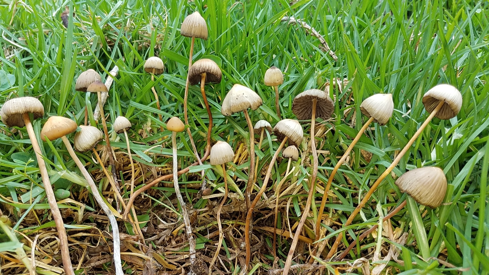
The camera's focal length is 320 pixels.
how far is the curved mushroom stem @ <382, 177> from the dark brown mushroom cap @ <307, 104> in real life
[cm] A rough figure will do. 4
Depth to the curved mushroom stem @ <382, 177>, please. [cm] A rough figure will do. 12
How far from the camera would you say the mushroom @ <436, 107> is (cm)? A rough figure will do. 12
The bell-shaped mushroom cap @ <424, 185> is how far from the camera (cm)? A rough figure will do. 11
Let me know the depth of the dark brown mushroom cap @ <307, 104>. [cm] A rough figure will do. 14
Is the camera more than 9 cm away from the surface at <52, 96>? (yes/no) yes
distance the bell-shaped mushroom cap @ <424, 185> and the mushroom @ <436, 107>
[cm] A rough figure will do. 3
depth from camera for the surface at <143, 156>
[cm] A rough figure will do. 14
